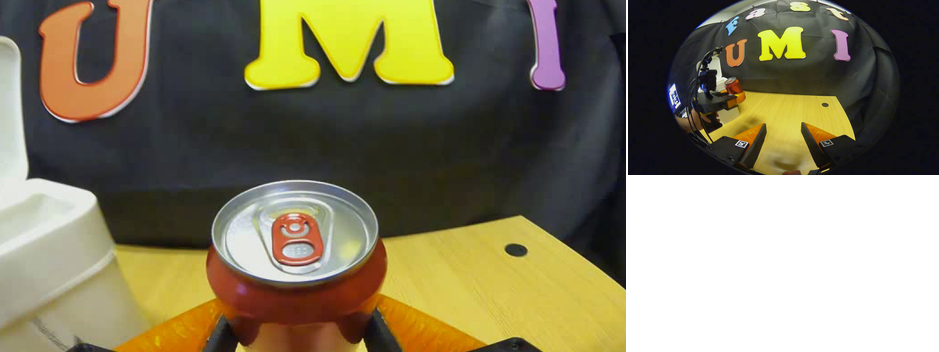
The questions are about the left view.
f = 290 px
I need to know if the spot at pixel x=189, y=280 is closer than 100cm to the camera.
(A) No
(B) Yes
(B) Yes
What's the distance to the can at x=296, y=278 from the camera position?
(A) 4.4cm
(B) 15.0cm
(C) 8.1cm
(C) 8.1cm
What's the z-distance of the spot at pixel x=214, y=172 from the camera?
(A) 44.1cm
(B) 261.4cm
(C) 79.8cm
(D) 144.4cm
(A) 44.1cm
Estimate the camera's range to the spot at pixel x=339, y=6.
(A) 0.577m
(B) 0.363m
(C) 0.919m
(B) 0.363m
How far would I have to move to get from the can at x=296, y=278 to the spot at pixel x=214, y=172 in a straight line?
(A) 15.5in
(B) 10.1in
(A) 15.5in
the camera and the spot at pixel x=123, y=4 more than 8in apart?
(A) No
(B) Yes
(B) Yes
